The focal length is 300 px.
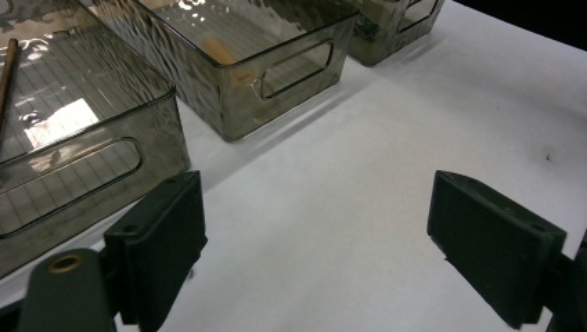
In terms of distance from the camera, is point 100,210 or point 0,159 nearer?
point 100,210

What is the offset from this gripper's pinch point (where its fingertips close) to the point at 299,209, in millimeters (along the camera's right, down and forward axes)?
(-5, 25, 112)

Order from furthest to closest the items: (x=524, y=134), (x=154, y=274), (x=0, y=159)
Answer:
(x=524, y=134) > (x=0, y=159) > (x=154, y=274)

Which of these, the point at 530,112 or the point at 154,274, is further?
the point at 530,112

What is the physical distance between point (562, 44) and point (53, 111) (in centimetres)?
64.1

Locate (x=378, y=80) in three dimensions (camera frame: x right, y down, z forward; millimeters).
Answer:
(95, -96, 336)

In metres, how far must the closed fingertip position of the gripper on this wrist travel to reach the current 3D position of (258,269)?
0.106

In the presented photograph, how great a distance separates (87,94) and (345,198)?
0.253 metres

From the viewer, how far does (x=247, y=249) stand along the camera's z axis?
0.202 m

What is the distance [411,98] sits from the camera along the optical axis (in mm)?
322

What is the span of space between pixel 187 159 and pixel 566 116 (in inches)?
15.60

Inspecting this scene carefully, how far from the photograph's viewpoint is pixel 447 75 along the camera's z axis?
357 millimetres

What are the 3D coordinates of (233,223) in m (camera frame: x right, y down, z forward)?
(-0.043, 0.040, 0.213)

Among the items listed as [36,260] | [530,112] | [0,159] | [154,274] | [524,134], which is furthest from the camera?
[530,112]

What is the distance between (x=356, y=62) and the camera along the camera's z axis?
0.354 metres

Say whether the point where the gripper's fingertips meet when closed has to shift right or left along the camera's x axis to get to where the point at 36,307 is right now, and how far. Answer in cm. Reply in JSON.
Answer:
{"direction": "left", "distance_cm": 5.1}

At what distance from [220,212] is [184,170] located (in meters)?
0.047

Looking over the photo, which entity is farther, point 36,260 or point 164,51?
point 164,51

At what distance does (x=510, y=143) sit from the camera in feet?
0.959

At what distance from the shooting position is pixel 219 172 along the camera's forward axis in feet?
0.787

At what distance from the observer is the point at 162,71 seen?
28.4 cm

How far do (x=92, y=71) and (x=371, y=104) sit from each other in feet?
0.932

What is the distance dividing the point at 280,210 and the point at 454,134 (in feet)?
0.630

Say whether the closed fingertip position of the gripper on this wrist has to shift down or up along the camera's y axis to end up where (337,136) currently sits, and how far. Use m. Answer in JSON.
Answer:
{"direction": "up", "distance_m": 0.035}

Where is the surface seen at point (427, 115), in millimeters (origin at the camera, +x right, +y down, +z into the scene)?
(137, -52, 306)

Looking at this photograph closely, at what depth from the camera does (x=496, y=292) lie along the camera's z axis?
7.4 centimetres

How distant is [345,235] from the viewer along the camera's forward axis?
8.49 inches
